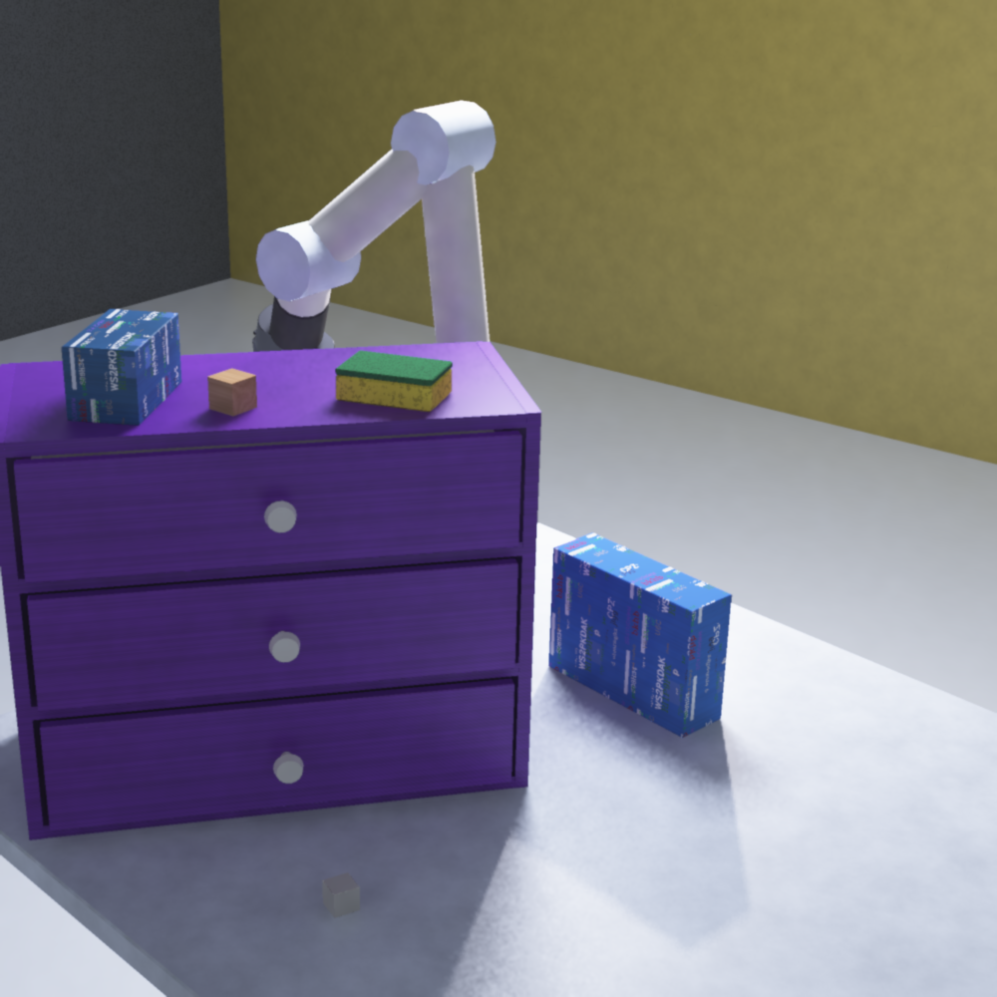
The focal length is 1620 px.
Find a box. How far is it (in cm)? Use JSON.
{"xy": [122, 367], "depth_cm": 138.0}
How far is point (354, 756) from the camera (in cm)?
153.5
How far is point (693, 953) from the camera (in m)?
1.377
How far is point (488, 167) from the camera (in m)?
5.554
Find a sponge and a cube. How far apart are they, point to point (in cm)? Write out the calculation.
Sponge: at (394, 381), depth ≈ 144.6 cm
Cube: at (232, 392), depth ≈ 141.9 cm
Difference across the image ≈ 14.1 cm
Depth difference = 144.6 - 141.9 = 2.7 cm
Distance = √(difference across the image² + depth difference²) = √(14.1² + 2.7²) = 14.4 cm
